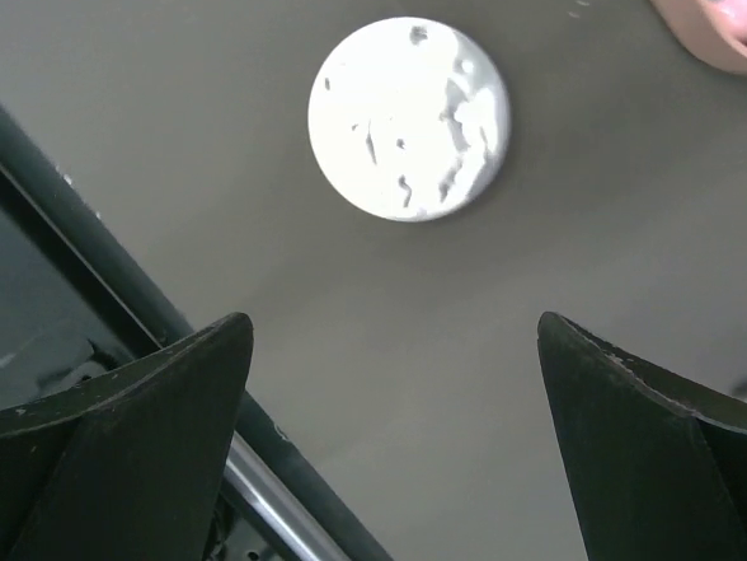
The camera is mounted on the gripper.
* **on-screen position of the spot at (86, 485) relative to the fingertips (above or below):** below
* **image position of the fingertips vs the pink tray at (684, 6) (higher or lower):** lower
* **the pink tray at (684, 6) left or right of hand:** right
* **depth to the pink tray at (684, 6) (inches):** 7
